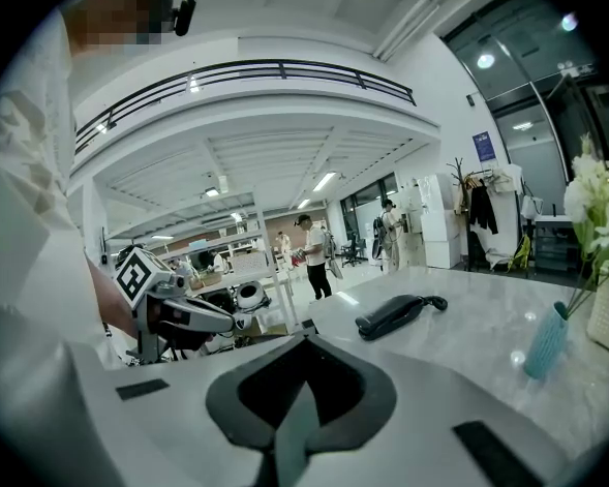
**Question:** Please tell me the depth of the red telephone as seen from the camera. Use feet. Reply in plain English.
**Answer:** No red telephone in view, so I can't say.

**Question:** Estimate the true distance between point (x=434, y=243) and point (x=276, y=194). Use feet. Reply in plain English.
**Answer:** approx 13.7 feet

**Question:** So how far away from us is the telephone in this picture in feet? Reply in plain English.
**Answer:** 1.0 feet or so.

